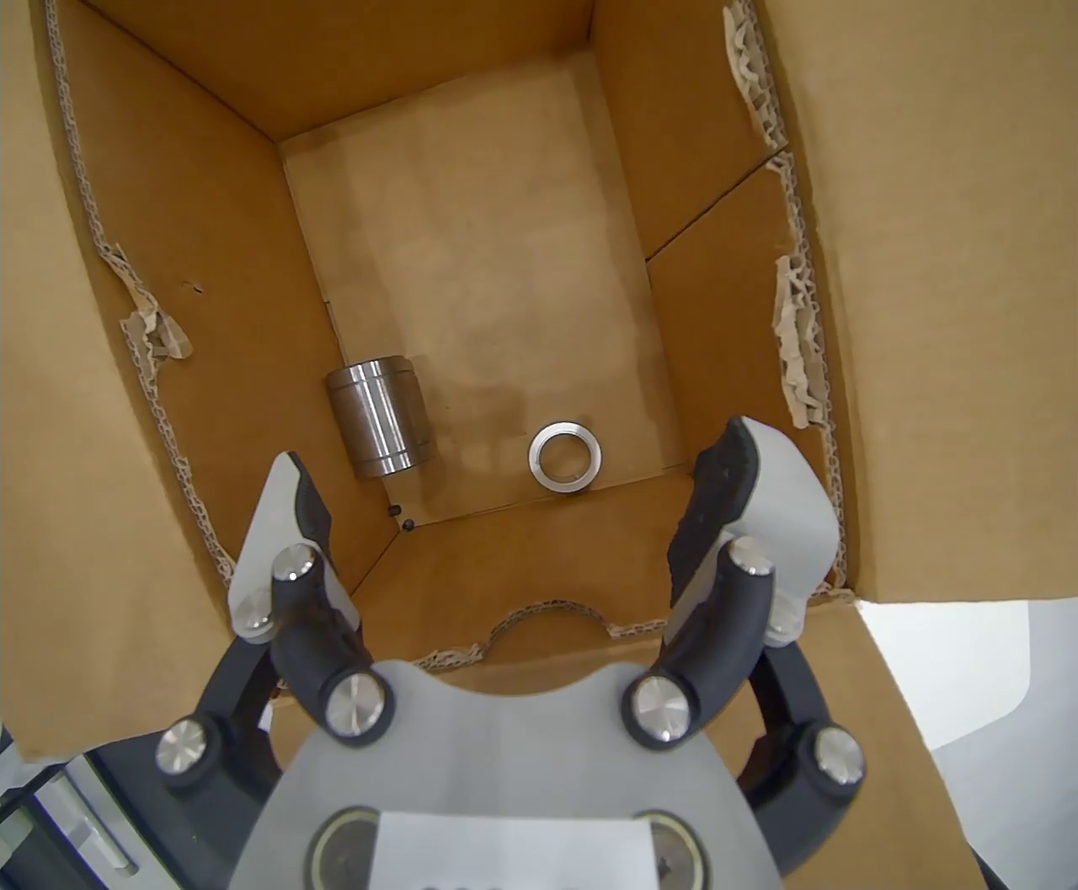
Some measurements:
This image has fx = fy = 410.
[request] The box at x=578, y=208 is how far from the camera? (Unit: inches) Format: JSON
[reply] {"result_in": 10.2}
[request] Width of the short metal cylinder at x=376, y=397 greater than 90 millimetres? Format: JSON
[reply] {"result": false}
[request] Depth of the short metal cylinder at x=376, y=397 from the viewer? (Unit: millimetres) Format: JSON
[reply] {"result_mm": 242}
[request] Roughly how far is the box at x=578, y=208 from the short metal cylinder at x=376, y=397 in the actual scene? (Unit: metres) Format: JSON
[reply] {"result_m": 0.177}
